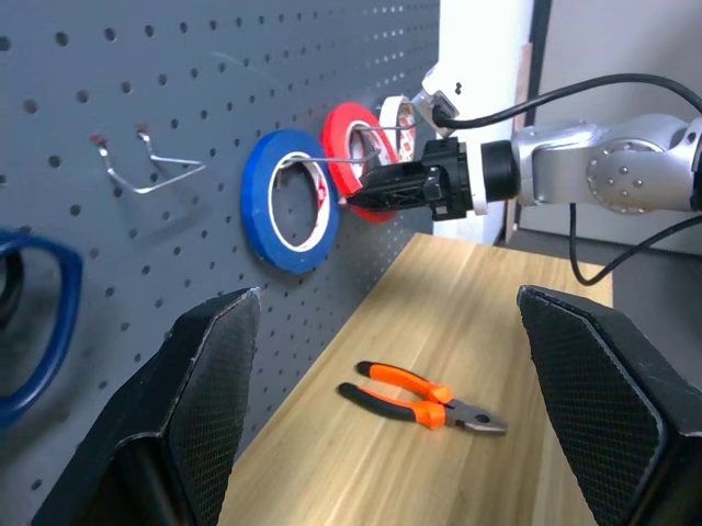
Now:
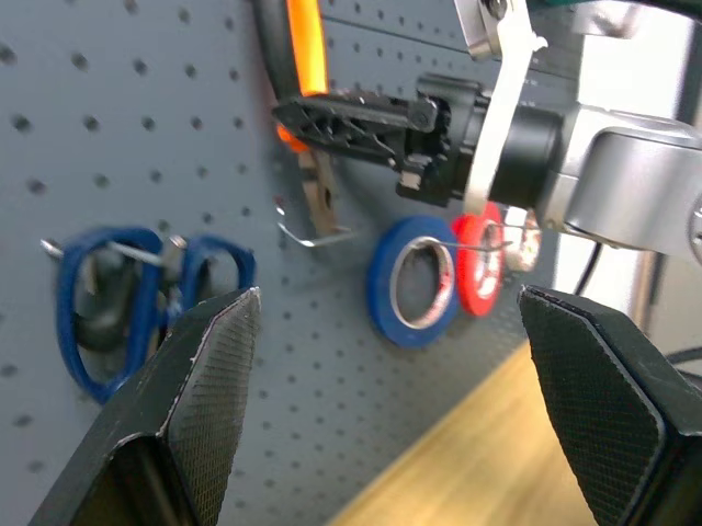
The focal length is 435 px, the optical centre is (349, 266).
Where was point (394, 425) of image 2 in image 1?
[295, 346]
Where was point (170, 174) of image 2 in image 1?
out of view
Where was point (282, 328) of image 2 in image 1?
[145, 284]
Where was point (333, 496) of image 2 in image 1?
[247, 427]
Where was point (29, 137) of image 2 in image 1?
out of view
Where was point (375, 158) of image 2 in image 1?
moved
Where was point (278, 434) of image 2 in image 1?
hidden
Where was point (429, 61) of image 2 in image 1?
out of view
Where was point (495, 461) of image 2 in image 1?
[395, 356]
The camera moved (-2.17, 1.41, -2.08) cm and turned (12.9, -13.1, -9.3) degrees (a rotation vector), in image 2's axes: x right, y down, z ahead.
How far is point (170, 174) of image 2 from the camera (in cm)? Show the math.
In image 1: out of view, so can't triangulate
Depth by eye ≈ 21.8 cm
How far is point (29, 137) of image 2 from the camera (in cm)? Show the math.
In image 1: out of view, so can't triangulate
Depth by eye ≈ 17.4 cm
